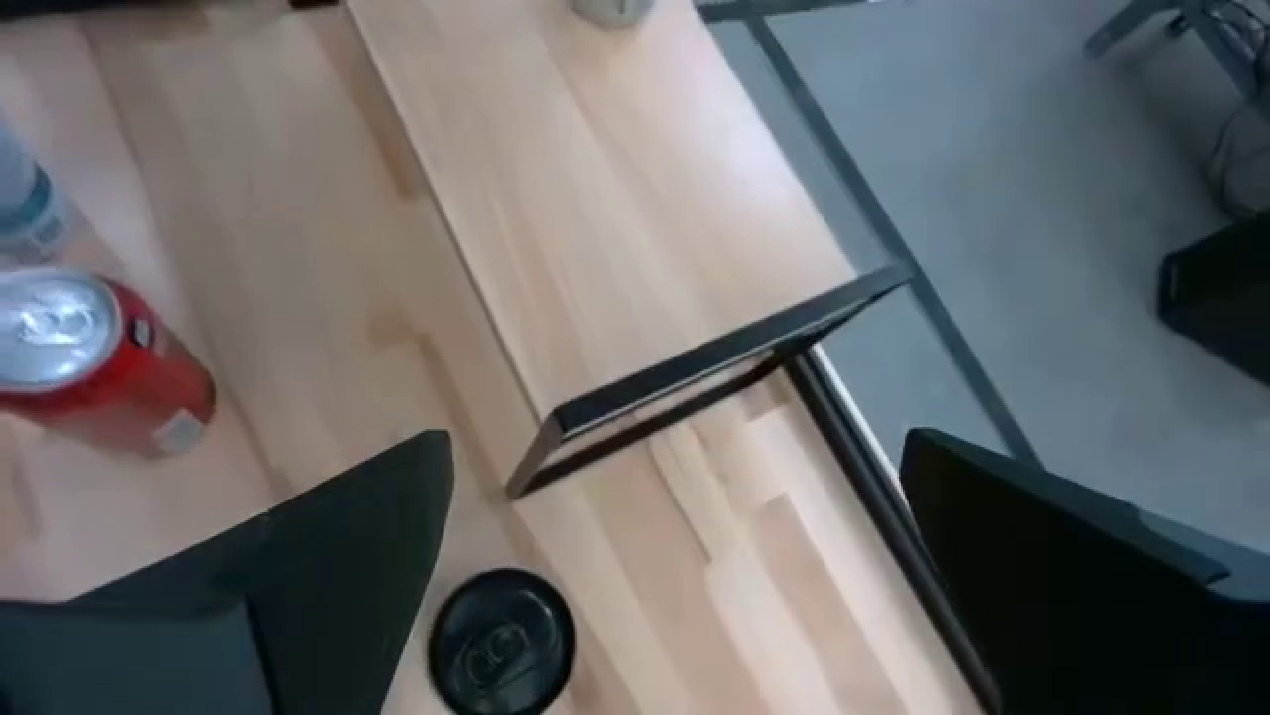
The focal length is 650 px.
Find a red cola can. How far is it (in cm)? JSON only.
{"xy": [104, 378], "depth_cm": 26.0}
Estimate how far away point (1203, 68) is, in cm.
250.8
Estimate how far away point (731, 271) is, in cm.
33.1
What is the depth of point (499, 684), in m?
0.23
